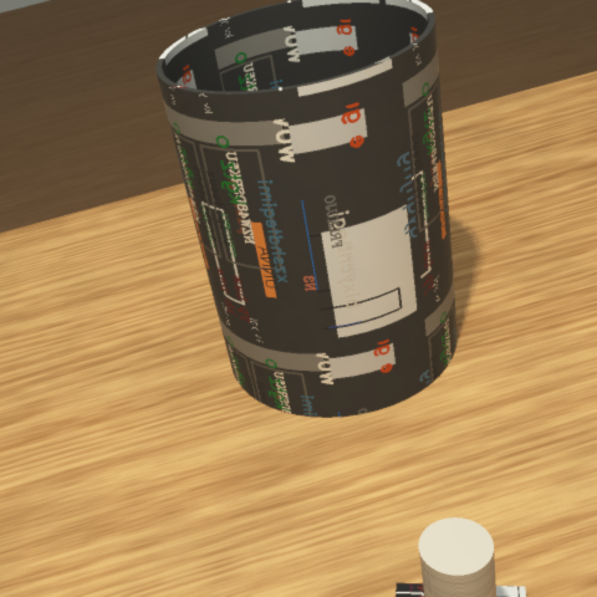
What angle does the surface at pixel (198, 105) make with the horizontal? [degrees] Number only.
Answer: 90
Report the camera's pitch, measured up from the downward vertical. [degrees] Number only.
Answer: 57
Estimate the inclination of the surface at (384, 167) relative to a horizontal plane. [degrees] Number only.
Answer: 90
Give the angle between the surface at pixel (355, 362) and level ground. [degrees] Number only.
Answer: 89
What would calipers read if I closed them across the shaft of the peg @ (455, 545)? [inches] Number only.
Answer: 1.0
